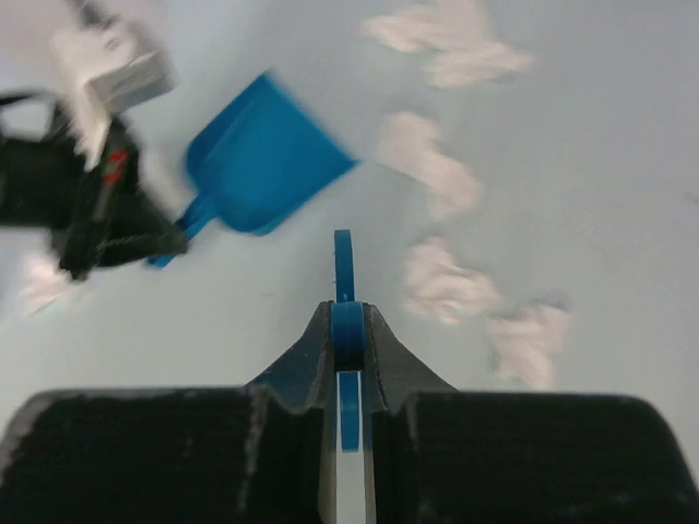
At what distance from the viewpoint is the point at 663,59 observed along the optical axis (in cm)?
43.6

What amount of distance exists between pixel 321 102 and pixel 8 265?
393 mm

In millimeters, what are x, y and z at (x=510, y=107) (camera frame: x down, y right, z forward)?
(-165, 163, 443)

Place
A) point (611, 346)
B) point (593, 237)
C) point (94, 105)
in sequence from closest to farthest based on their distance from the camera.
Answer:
point (94, 105) < point (611, 346) < point (593, 237)

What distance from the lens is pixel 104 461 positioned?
0.032 m

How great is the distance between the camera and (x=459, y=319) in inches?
15.11

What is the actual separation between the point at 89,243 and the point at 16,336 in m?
0.258

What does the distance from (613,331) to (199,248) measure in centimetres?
39.8

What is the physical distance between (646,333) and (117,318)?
495 millimetres

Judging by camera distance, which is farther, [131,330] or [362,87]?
[362,87]

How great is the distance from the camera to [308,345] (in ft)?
0.341

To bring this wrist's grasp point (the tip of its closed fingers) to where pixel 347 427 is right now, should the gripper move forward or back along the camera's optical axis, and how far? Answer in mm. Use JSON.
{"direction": "back", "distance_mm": 33}

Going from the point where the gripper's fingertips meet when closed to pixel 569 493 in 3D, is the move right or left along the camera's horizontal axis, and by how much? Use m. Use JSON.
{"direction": "right", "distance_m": 0.017}

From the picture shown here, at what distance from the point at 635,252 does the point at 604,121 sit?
13.9 centimetres

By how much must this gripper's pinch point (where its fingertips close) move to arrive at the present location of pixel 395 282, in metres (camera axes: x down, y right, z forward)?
(-0.001, 0.040, 0.252)

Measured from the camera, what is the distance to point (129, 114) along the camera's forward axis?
0.509 metres

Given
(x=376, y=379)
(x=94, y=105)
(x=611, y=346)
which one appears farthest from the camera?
(x=611, y=346)

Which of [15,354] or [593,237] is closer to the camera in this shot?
[593,237]

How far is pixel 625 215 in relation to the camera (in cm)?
39.3

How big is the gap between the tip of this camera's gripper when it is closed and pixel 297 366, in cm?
6.0

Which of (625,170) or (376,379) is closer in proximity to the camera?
(376,379)

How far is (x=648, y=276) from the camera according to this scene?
1.227 feet

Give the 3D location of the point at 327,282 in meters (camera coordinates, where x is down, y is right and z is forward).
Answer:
(0.016, -0.026, 0.412)

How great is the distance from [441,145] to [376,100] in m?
0.091

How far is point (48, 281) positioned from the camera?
45.5 cm

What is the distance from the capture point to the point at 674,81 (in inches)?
16.82

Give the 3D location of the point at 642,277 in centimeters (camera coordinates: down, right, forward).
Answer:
(1.1, 25.5, 37.4)
